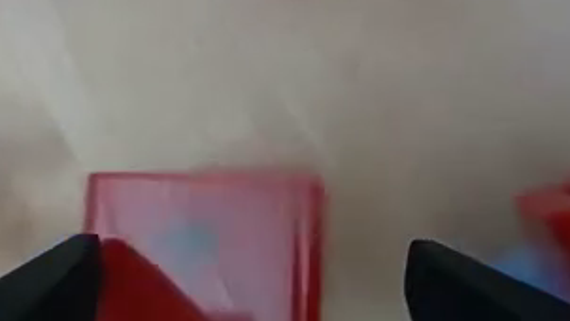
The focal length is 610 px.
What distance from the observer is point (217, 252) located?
0.354ft

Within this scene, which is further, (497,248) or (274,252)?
(497,248)

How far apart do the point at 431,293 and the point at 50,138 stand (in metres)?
0.111

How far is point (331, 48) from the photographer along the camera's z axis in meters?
0.157

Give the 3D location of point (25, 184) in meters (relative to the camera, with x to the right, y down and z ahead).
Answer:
(-0.073, 0.007, 0.164)

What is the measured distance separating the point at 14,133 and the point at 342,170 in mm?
91

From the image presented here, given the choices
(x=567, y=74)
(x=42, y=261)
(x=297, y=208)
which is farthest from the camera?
(x=567, y=74)

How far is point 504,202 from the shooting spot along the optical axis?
0.156 meters

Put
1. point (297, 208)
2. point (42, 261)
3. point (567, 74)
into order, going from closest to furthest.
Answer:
1. point (42, 261)
2. point (297, 208)
3. point (567, 74)

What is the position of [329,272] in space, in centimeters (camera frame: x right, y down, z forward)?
(1.1, 2.9, 15.9)

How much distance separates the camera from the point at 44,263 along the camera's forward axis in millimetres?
87

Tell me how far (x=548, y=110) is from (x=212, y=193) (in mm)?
89

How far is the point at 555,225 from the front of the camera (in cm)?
10.5

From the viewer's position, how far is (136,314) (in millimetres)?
107

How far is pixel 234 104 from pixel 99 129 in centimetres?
3.8

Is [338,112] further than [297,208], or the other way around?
[338,112]

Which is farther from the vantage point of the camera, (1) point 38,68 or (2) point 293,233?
(1) point 38,68

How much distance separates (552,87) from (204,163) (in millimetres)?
86

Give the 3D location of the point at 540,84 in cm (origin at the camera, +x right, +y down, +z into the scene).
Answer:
(5.9, -1.8, 15.4)

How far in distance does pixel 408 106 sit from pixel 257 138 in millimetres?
38

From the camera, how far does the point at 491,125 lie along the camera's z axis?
0.155 m

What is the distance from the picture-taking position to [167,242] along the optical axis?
0.355 feet

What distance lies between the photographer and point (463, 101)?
0.155 meters
